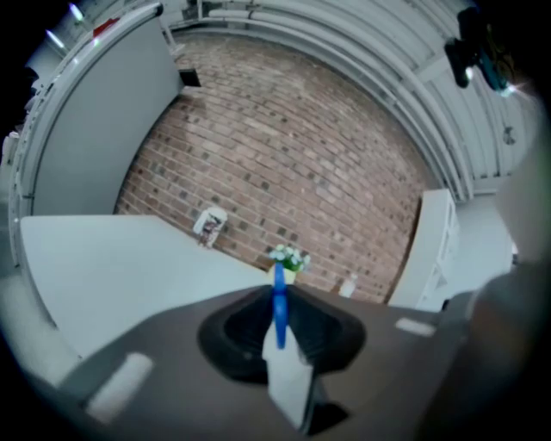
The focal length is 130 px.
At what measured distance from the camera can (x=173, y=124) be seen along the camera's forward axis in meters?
0.530

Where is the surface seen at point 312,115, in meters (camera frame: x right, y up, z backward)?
(0.223, 0.652, -0.663)

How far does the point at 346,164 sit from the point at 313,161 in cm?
22.8

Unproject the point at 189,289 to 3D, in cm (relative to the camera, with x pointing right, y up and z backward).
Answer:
(-21.6, -17.3, -26.7)

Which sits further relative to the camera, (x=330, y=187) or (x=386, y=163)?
(x=386, y=163)

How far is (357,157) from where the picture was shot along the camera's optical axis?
2.373ft

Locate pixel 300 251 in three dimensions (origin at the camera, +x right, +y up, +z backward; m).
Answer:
(0.133, -0.169, -0.681)

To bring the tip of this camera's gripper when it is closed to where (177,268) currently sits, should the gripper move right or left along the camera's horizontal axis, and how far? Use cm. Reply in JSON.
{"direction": "left", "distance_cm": 29.4}

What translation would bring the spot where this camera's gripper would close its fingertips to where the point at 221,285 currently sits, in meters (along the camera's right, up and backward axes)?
(-0.175, -0.146, -0.246)

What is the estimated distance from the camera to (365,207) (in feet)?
2.435

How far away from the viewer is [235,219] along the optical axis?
0.620 metres

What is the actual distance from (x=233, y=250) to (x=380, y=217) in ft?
3.175

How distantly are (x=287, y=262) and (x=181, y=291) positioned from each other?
1.369 feet

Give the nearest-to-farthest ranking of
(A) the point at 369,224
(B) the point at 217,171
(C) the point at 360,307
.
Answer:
(C) the point at 360,307 < (B) the point at 217,171 < (A) the point at 369,224

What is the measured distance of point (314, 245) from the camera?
69.3cm

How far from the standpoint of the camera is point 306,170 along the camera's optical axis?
2.195 ft

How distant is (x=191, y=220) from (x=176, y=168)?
292mm

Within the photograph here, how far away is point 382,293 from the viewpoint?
819 mm

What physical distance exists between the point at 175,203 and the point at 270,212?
498 millimetres

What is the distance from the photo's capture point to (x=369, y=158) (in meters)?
0.742

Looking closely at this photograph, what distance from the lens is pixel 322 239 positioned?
0.699 meters

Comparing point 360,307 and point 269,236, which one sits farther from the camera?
point 269,236

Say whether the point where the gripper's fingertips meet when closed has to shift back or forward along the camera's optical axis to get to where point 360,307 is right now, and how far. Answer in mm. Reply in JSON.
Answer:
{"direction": "back", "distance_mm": 56}

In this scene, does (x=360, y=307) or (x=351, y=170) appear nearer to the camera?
(x=360, y=307)

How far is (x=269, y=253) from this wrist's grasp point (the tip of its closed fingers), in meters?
0.557

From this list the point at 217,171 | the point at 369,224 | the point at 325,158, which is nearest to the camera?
the point at 217,171

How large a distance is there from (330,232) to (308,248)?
6.19 inches
